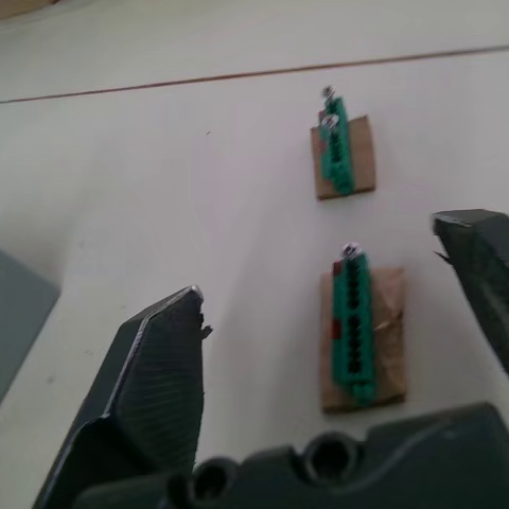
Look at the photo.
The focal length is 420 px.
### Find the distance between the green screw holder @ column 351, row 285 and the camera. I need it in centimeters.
approximately 12.4 cm

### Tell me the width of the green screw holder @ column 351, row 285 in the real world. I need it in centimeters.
approximately 1.1 cm

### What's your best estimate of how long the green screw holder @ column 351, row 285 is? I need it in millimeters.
approximately 45 mm

